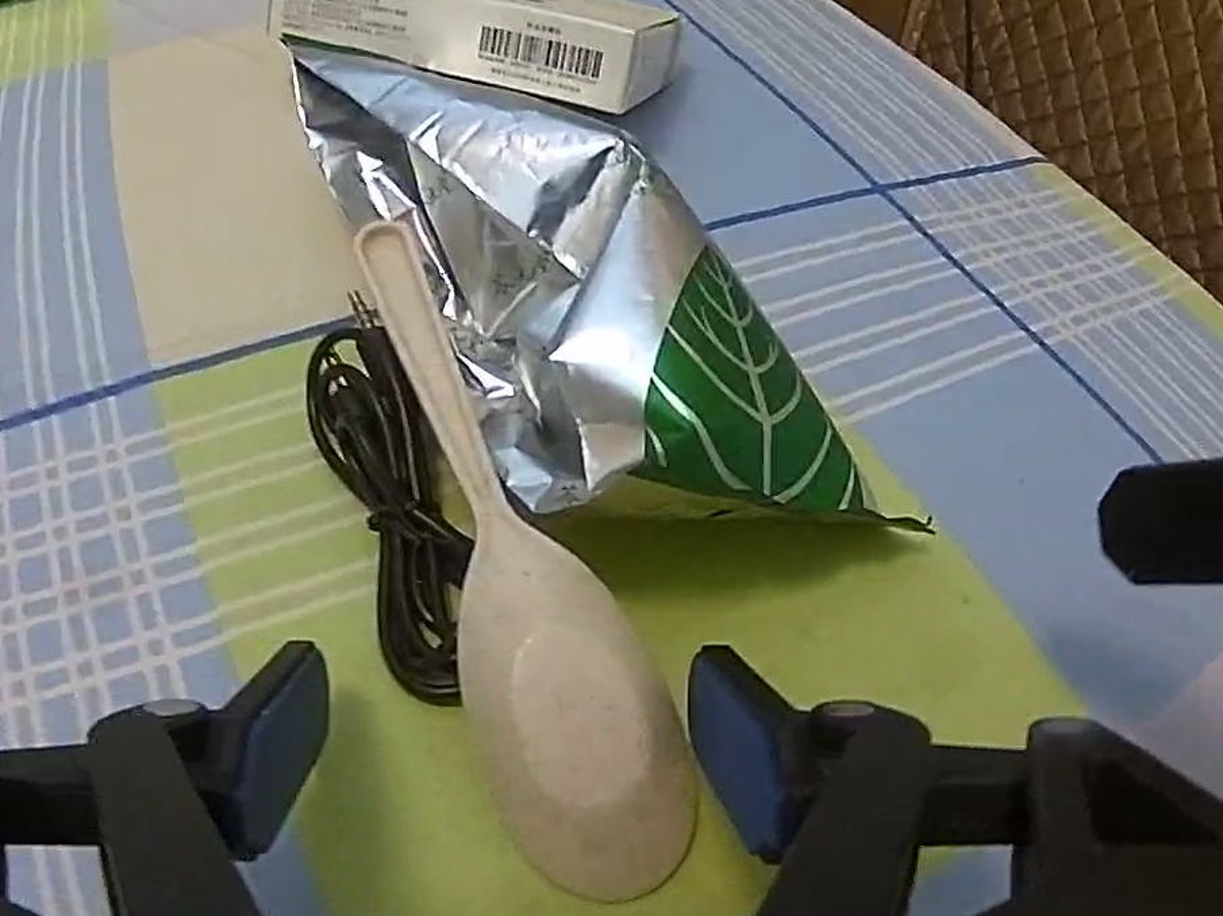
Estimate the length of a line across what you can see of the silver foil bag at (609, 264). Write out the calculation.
Actual span ~ 5.5 cm
Endpoints: (459, 354), (693, 214)
Span in pixels = sqrt((693 - 459)**2 + (354 - 214)**2) = 273 px
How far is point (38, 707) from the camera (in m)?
0.164
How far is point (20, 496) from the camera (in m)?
0.197
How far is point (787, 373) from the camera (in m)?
0.198
